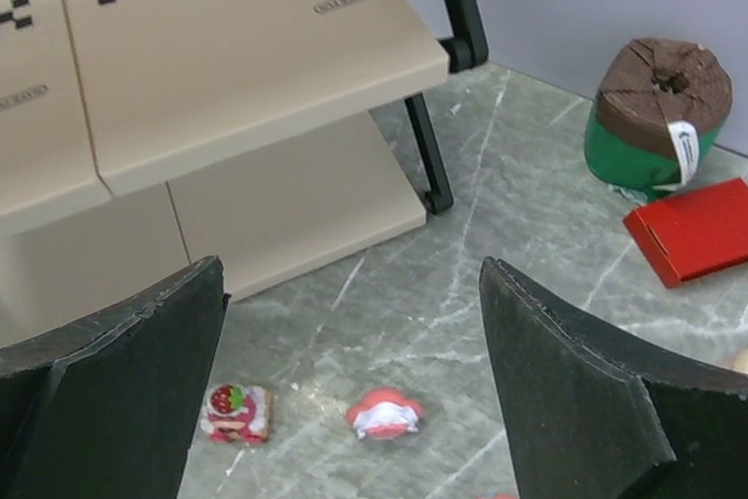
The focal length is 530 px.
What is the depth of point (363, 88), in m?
0.337
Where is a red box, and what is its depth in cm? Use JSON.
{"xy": [706, 229], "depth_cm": 51.1}
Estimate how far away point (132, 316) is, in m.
0.098
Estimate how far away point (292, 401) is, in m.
0.460
